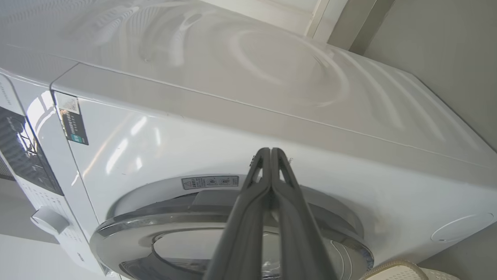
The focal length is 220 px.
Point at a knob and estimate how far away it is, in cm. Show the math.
Position in the image: (50, 222)
Edges: (35, 211), (63, 230)
Size in pixels = sqrt((63 - 35)^2 + (230 - 211)^2) = 34 px
Real size ≈ 5.3 cm
Depth = focal length * real size / size in pixels = 220 * 5.3 / 34 = 34.3 cm
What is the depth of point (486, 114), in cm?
45.7
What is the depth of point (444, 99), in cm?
55.9
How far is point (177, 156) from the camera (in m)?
0.245
